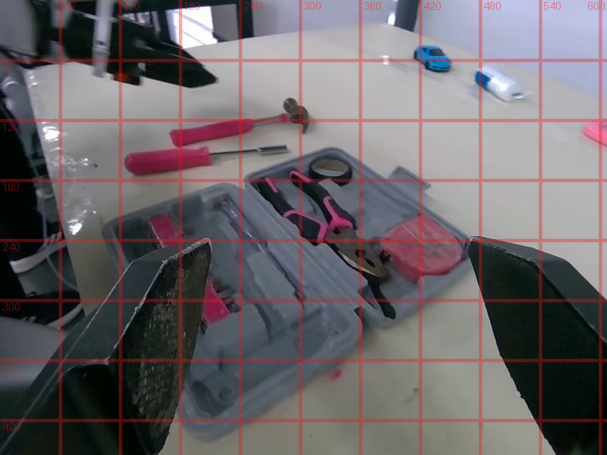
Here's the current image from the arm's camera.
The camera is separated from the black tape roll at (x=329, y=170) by 381 millimetres.
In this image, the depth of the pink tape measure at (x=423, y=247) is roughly 293 millimetres.
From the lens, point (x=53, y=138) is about 447 millimetres away.
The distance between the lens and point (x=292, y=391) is 213 millimetres.
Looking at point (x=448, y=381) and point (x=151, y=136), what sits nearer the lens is point (x=448, y=381).
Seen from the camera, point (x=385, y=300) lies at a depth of 257 millimetres.
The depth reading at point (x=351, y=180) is 377 millimetres.
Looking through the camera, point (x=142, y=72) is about 380 millimetres away.
